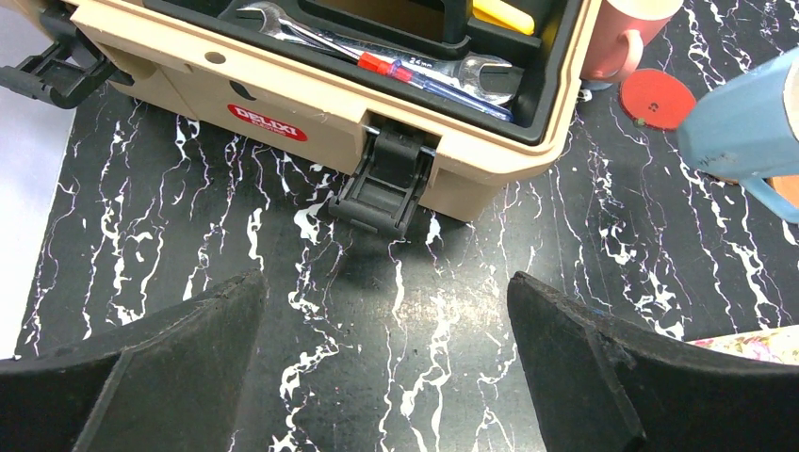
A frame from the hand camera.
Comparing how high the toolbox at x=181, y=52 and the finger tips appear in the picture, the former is higher.
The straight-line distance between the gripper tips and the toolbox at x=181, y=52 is 22 cm.
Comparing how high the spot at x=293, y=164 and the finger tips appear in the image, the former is higher.
